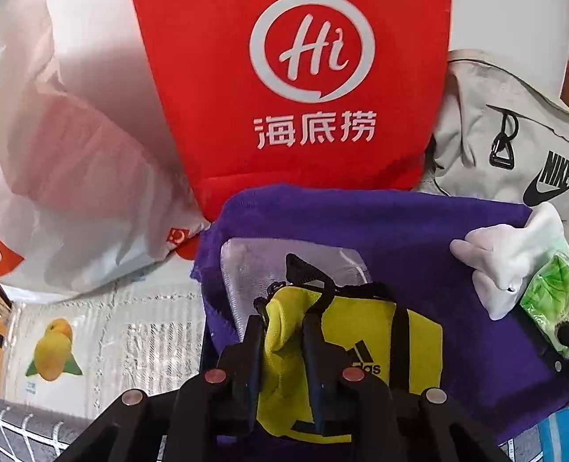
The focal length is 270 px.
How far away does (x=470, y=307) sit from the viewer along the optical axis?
0.592 feet

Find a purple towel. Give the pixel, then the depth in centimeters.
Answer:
[375, 221], 23.3 centimeters

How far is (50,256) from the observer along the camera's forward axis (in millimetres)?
142

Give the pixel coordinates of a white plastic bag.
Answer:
(29, 159)

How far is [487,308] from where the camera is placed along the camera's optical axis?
0.173 m

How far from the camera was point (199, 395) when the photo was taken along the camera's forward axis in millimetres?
64

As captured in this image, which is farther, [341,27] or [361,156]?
[361,156]

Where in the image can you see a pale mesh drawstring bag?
[251,266]

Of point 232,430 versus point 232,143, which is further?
point 232,143

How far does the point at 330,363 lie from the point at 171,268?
0.188 m

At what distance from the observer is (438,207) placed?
0.744 feet

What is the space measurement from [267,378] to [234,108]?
6.85 inches

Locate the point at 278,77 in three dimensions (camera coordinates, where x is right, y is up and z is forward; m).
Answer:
(-0.004, 0.107, 0.168)

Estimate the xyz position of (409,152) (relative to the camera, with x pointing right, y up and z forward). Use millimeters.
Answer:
(114, 74, 225)

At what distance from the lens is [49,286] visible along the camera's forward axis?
0.162 meters

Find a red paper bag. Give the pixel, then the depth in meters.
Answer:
(296, 71), 0.165 meters

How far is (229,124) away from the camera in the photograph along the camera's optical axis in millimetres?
193

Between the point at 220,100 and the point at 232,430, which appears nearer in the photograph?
the point at 232,430

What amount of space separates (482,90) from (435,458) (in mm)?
308

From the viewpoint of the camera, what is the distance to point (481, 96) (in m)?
0.202

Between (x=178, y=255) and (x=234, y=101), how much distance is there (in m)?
0.144
